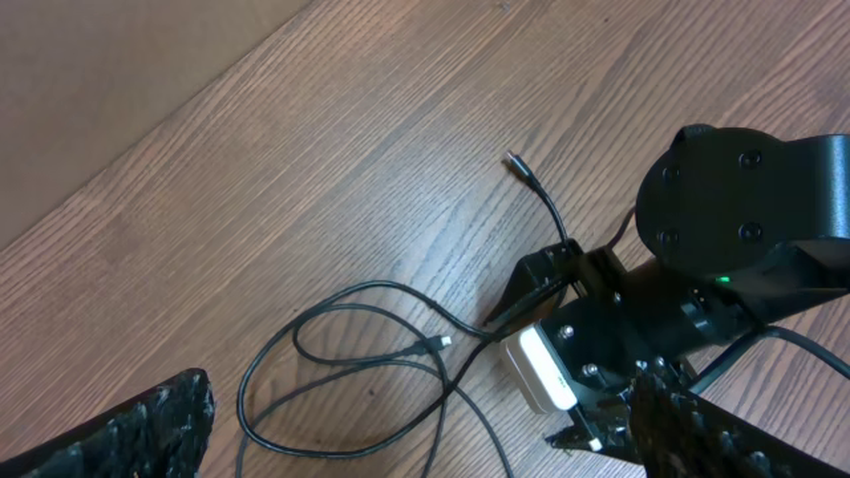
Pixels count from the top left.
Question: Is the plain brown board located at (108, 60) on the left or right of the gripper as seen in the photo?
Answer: left

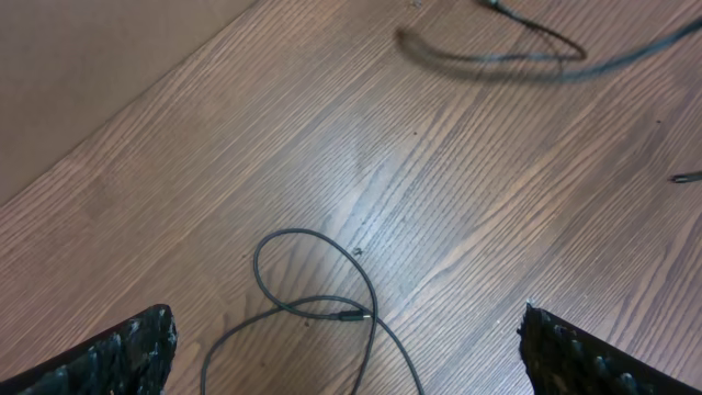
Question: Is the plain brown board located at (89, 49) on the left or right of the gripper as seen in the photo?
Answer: left

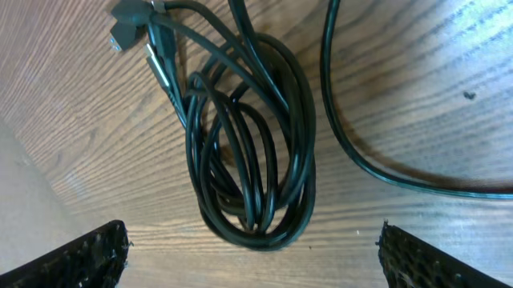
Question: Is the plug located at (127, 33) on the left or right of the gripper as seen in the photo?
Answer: left

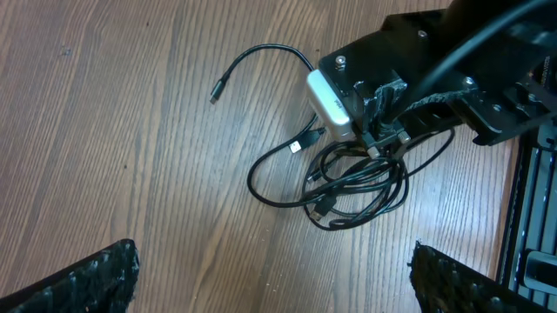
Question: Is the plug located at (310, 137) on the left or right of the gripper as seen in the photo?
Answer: right

